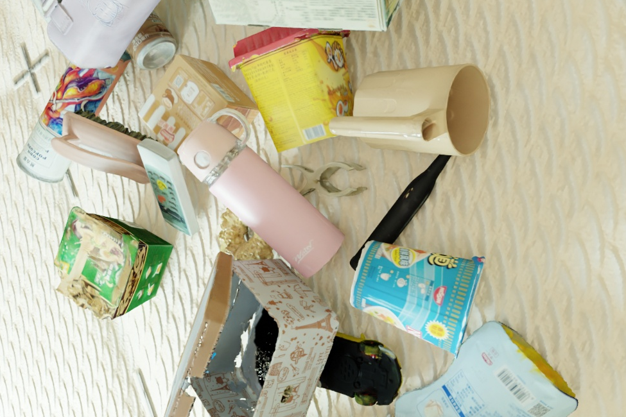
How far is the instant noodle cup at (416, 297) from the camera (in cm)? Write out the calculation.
Edges: (355, 271), (471, 304)
Actual size across the view ≈ 11.8 cm
Size in the image = √((471 − 355)² + (304 − 271)²) = 121 px
Focal length ≈ 590 px
Depth = focal length × actual size ÷ size in the image = 590 × 11.8 ÷ 121 = 57.5 cm
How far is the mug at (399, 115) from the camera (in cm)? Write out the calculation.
Edges: (331, 119), (489, 119)
Actual size across the view ≈ 14.9 cm
Size in the image = 489 − 331 = 158 px
Depth = focal length × actual size ÷ size in the image = 590 × 14.9 ÷ 158 = 55.6 cm
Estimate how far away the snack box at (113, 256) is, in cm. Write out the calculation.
Edges: (57, 251), (159, 287)
Actual size across the view ≈ 13.9 cm
Size in the image = √((159 − 57)² + (287 − 251)²) = 108 px
Depth = focal length × actual size ÷ size in the image = 590 × 13.9 ÷ 108 = 75.9 cm
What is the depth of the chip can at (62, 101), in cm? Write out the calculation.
Edges: (125, 53), (51, 182)
Actual size across the view ≈ 20.8 cm
Size in the image = √((125 − 51)² + (182 − 53)²) = 149 px
Depth = focal length × actual size ÷ size in the image = 590 × 20.8 ÷ 149 = 82.4 cm
